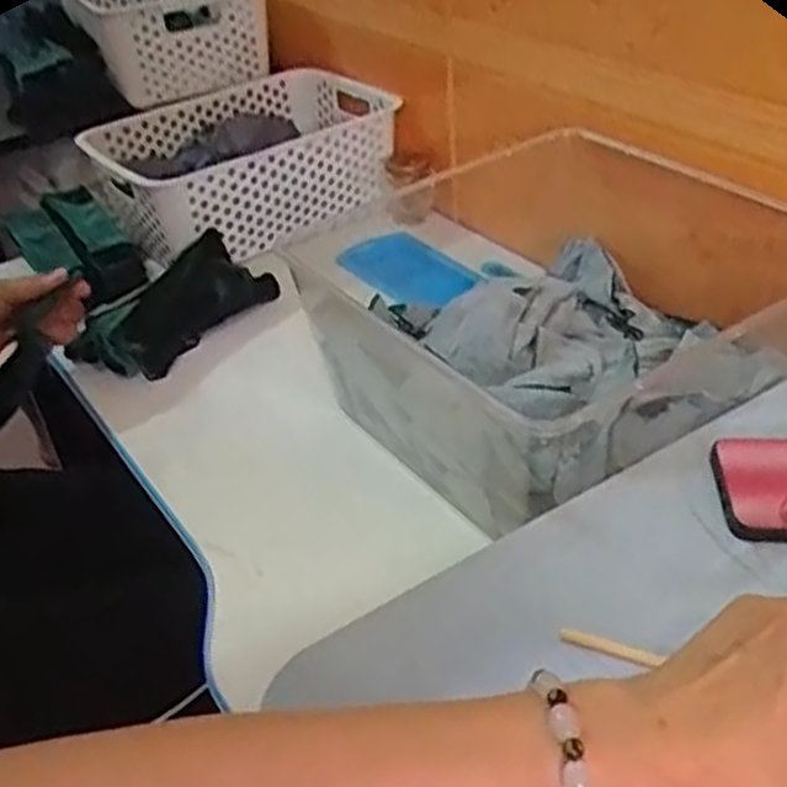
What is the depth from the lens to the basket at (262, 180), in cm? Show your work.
Edge pixels: (108, 188), (400, 104)
Physical size across the view ≈ 32.3 cm
Size in the image = √((400 - 108)² + (188 - 104)²) = 304 px
Focal length ≈ 900 px
Depth = focal length × physical size / size in the image = 900 × 32.3 / 304 = 95.6 cm
